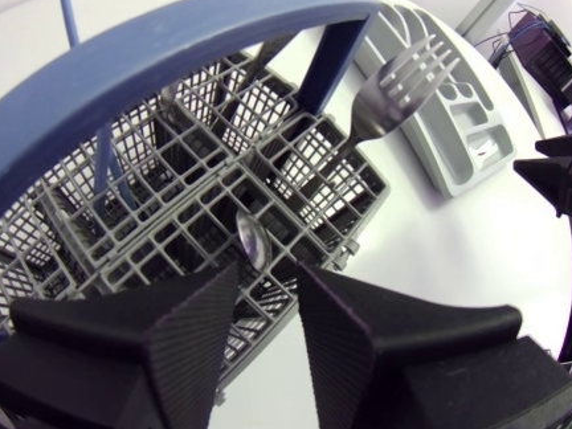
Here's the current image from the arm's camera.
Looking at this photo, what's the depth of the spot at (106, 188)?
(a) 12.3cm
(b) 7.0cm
(a) 12.3cm
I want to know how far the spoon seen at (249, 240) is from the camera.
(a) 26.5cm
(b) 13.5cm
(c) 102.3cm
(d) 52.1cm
(b) 13.5cm
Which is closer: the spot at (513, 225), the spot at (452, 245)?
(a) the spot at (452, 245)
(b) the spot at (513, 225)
(a) the spot at (452, 245)
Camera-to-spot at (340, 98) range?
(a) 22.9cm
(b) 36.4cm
(b) 36.4cm
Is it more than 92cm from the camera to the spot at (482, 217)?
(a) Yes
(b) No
(b) No
